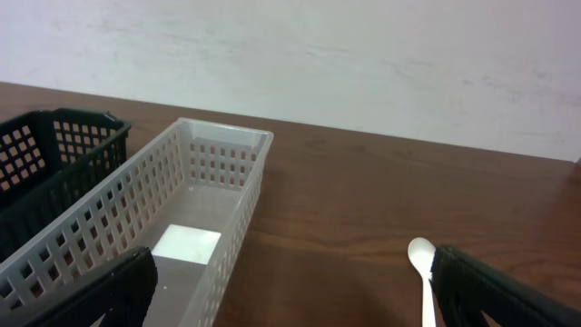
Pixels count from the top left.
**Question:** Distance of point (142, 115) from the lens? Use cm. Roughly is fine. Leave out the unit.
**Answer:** 57

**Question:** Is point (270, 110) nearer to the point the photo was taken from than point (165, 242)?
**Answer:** No

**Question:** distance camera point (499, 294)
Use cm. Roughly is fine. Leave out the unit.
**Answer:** 7

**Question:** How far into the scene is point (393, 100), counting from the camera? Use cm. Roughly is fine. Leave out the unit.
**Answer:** 57

